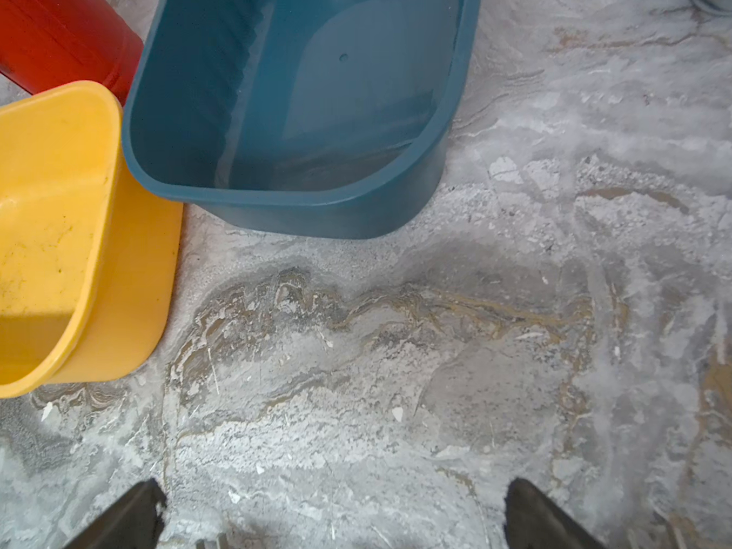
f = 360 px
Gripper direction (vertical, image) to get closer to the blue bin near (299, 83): up.
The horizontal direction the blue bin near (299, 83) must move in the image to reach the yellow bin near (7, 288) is left.
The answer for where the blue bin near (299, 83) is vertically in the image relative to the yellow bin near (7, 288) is up.
